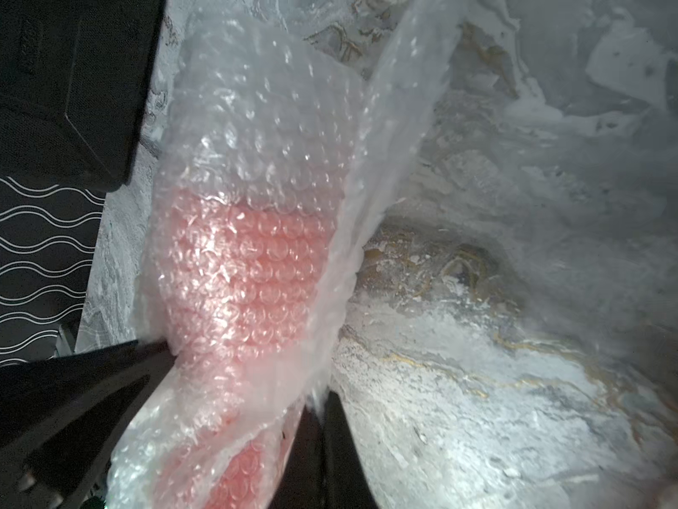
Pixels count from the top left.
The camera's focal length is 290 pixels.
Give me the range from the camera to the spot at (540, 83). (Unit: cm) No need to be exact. 13 cm
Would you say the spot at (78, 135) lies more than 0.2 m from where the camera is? Yep
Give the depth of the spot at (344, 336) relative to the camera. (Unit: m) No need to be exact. 0.18 m
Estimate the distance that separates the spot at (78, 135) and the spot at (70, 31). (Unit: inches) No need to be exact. 4 in
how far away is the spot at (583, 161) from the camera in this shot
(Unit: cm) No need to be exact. 12 cm
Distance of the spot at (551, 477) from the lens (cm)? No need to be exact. 13 cm
